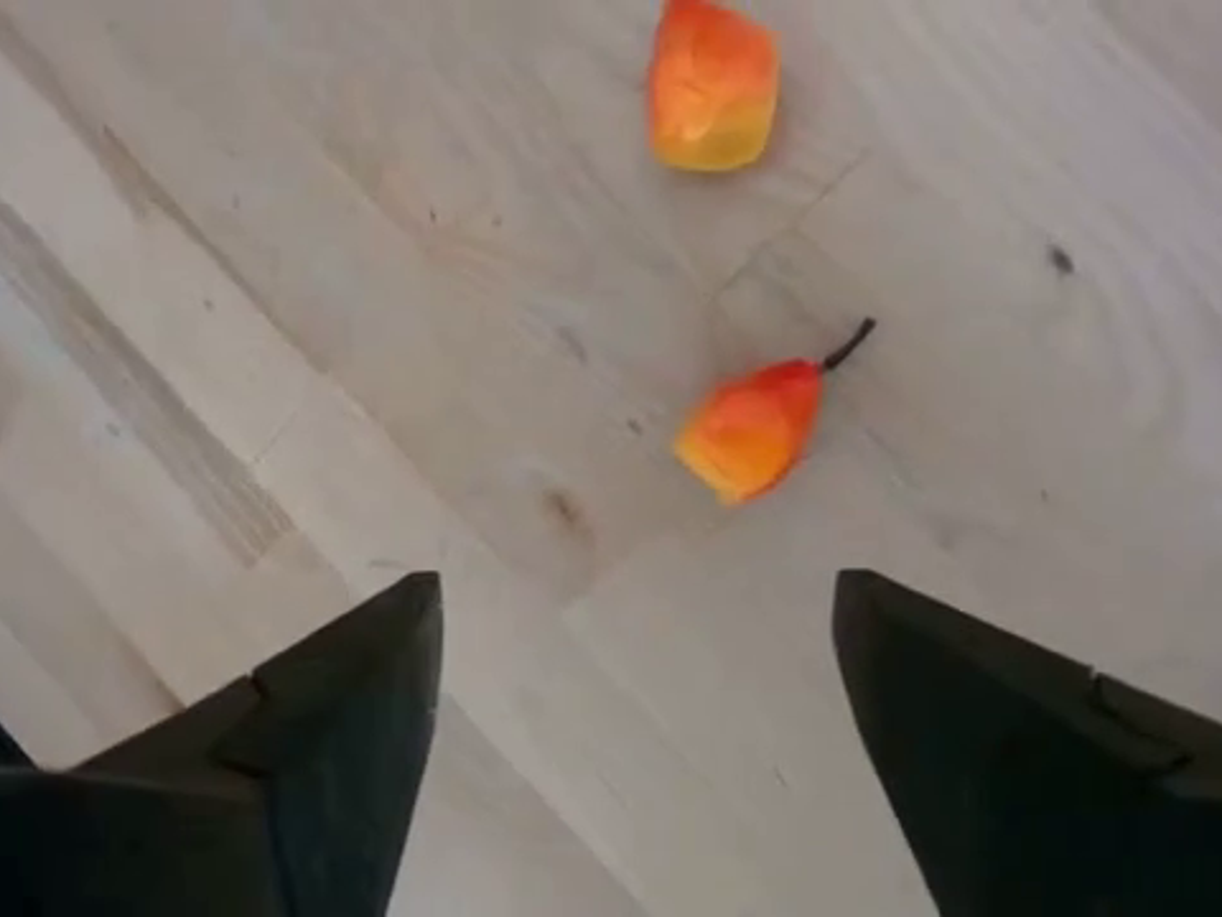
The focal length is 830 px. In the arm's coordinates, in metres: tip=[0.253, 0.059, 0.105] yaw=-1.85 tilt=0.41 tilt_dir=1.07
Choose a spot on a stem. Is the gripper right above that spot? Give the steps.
Stem: pixel (849, 345)
Spot straight below the gripper: (747, 456)
Offset right in the image ≈ 0.017 m
Offset up in the image ≈ 0.023 m
Image right, in the arm's axes = (cos(yaw), sin(yaw)) = (cos(-1.85), sin(-1.85)) = (-0.276, -0.961)
Image up, in the arm's axes = (-sin(yaw), cos(yaw)) = (0.961, -0.276)
Move = offset right × image right + offset up × image up = 0.017 × (-0.276, -0.961) + 0.023 × (0.961, -0.276) = (0.017, -0.023) m
Goal = tip + move = (0.253, 0.059) + (0.017, -0.023) = (0.270, 0.036) m
Length of the move = √(0.017² + (-0.023)²) = 0.029 m
Lined up (within 0.02 m)? 0.029 ≥ 0.02, so no
